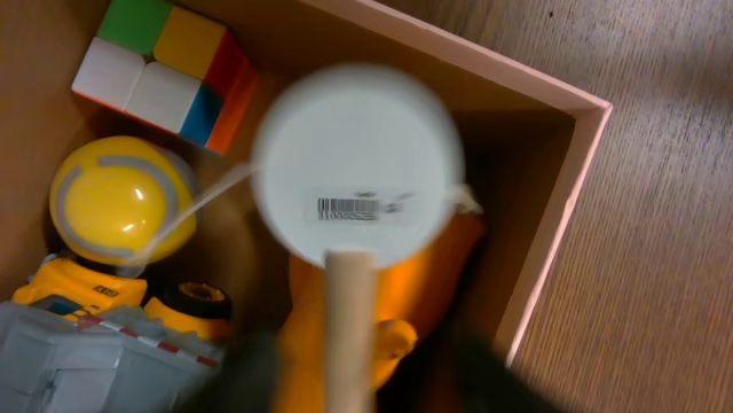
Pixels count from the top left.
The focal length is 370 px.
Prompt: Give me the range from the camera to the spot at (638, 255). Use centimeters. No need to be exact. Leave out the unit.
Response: 20

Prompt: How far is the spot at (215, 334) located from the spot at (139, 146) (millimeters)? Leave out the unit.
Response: 88

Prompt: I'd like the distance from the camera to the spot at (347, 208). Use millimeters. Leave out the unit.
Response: 92

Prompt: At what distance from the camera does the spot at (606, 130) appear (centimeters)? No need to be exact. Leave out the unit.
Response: 20

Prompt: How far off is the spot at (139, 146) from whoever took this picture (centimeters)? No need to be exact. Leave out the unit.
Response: 16

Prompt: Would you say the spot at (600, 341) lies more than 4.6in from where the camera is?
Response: yep

